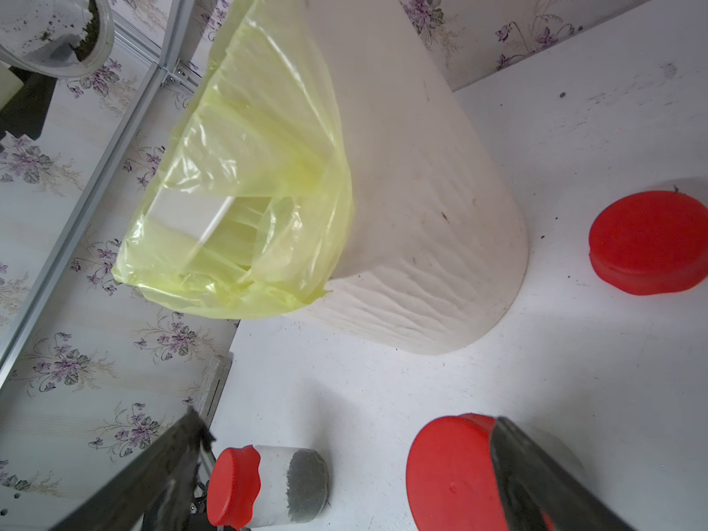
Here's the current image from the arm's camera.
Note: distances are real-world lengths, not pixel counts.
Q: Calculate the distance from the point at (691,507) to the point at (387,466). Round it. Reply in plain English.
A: Around 23 centimetres, point to point.
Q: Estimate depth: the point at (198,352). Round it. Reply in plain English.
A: The point at (198,352) sits about 77 centimetres away.
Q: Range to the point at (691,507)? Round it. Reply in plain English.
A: Approximately 19 centimetres.
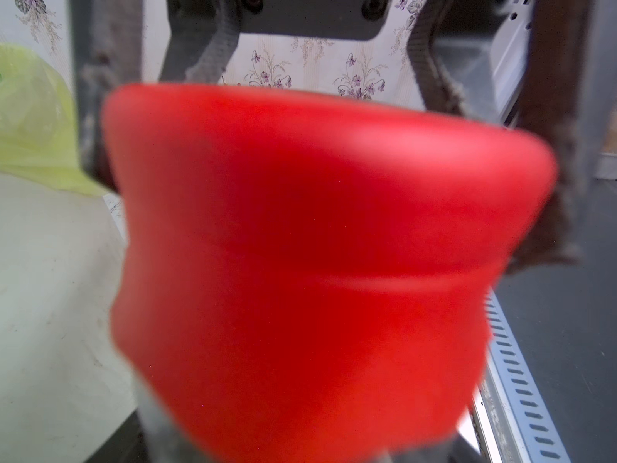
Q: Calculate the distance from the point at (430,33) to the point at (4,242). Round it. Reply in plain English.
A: Around 21 centimetres, point to point.
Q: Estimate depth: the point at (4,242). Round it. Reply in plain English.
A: The point at (4,242) sits about 12 centimetres away.
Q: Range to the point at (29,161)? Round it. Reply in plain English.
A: Approximately 12 centimetres.
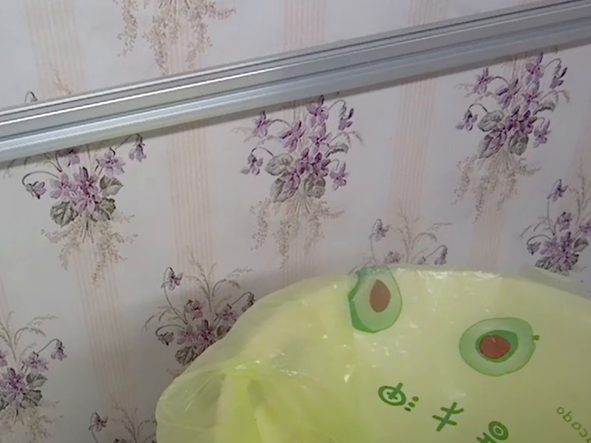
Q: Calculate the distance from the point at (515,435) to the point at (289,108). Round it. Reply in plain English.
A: Around 31 centimetres, point to point.
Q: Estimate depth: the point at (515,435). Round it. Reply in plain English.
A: The point at (515,435) sits about 40 centimetres away.
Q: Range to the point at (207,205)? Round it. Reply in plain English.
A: Approximately 55 centimetres.
